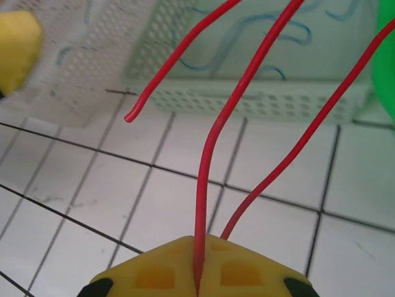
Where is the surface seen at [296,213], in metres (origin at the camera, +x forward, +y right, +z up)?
(0.260, 0.096, -0.063)

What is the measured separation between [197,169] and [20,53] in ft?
0.669

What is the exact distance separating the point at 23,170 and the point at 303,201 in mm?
418

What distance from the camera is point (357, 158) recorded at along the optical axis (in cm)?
26.2

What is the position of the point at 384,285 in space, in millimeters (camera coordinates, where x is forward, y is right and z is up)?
(216, 150, -110)

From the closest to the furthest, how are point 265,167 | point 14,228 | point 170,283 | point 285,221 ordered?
point 170,283 → point 285,221 → point 265,167 → point 14,228

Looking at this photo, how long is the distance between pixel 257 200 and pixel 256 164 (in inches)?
1.54

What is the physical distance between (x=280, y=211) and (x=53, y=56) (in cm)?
51.1

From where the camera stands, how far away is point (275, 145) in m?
0.296

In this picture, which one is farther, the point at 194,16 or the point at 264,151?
the point at 194,16

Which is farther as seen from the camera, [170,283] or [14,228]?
[14,228]

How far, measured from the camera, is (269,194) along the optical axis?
0.277 m

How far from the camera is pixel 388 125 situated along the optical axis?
0.868 feet

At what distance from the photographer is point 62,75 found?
1.064 ft

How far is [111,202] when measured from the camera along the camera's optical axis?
339 millimetres

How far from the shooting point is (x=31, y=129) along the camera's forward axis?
0.460 m

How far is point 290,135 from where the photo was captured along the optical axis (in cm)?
29.5

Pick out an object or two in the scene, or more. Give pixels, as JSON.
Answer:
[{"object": "red cable", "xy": [207, 148]}]
